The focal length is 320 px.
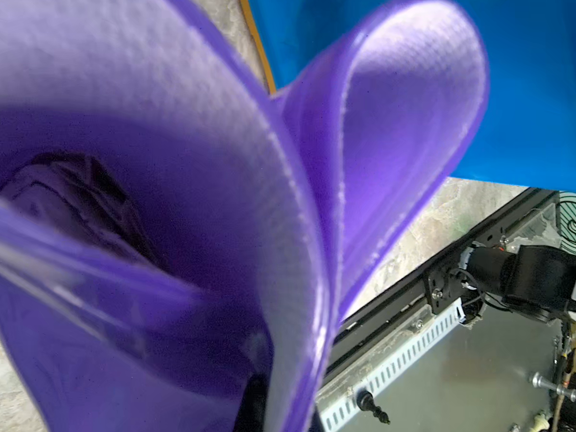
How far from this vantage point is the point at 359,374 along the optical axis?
1.449 ft

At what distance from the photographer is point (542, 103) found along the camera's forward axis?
13.9 centimetres

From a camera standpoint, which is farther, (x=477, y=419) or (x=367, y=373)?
(x=477, y=419)

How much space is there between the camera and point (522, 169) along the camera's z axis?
0.531ft

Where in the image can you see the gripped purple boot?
(123, 161)

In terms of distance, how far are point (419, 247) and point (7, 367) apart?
1.559 feet

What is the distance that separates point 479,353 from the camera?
1.918 ft

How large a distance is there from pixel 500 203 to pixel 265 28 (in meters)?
0.503

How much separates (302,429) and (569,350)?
945mm

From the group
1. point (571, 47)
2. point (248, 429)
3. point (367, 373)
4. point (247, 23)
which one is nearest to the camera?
point (248, 429)

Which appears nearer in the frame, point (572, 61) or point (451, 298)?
point (572, 61)

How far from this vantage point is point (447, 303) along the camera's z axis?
517 mm

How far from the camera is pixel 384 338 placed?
46.0cm

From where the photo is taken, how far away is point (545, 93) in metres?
0.137

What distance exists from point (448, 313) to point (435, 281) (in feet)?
0.230

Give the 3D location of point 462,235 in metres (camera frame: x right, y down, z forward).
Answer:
(0.278, 0.029, 0.528)

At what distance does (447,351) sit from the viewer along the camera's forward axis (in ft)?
1.756

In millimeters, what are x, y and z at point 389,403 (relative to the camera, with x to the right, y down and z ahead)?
(145, 252, 480)
